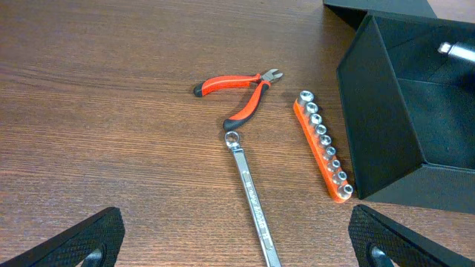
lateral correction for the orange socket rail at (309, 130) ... Right 7.5 centimetres
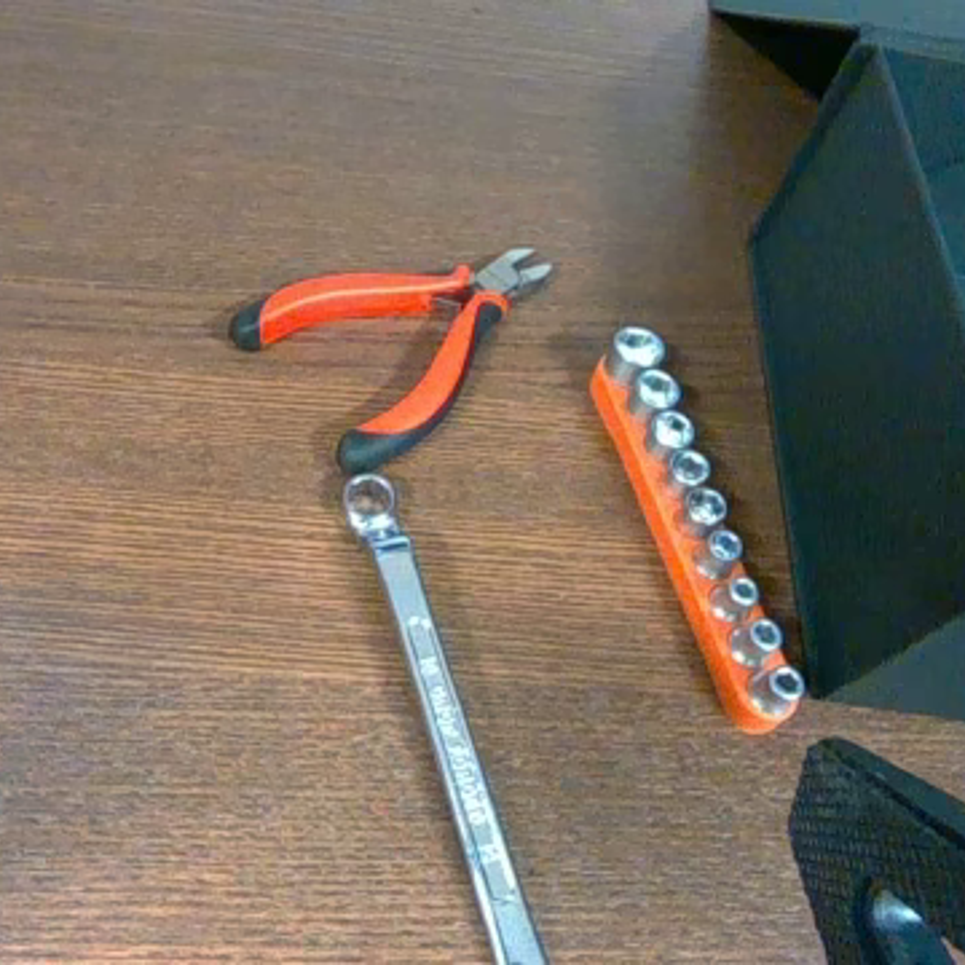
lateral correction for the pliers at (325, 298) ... Left 2.0 centimetres
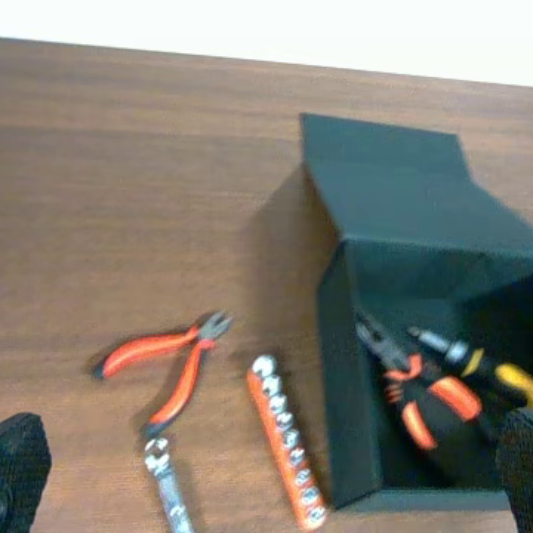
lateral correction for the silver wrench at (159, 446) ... Left 8.1 centimetres
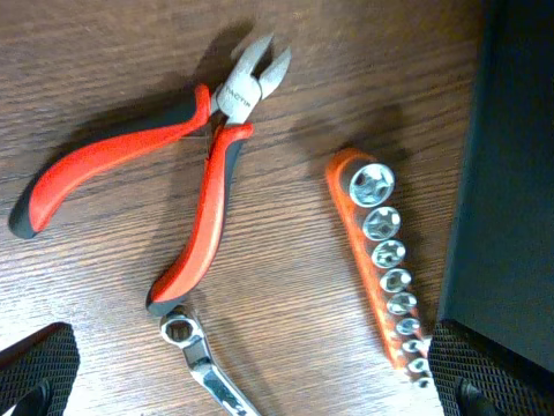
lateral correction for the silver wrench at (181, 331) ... Left 3.1 centimetres
